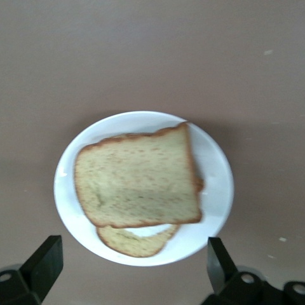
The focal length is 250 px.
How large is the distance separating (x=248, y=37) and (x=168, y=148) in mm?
158

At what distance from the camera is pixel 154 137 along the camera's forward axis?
0.881 feet

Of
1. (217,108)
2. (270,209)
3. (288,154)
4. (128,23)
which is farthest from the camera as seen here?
(270,209)

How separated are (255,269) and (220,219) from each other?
152mm

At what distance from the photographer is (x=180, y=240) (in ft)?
1.129

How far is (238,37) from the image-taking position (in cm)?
27.9

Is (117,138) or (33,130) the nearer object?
(117,138)

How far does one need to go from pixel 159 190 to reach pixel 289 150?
0.625 feet

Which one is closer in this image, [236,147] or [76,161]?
[76,161]

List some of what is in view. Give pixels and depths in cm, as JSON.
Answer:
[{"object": "white plate", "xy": [218, 190], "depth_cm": 31.4}]

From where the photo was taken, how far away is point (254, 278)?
0.102 meters

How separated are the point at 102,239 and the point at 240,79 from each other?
0.272 m

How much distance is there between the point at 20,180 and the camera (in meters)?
0.336

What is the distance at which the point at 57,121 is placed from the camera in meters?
0.309

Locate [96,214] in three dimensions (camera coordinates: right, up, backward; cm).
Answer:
(-6.6, -7.4, -29.3)

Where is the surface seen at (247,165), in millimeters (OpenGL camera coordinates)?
(130, -17, -335)

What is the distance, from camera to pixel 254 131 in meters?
0.318

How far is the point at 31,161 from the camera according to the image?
0.327 m
